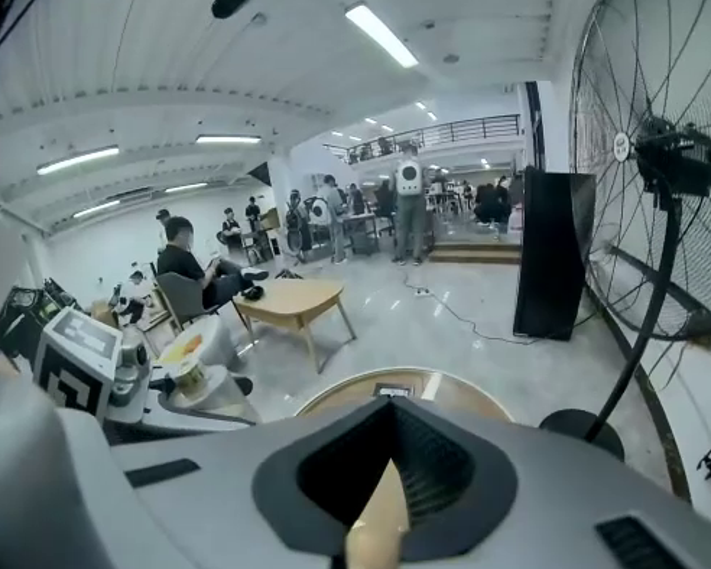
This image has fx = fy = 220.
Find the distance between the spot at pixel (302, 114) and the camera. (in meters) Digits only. 3.42
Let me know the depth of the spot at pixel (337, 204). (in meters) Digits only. 3.84
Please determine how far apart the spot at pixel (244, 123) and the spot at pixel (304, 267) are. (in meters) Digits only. 3.01
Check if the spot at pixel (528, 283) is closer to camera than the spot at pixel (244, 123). yes
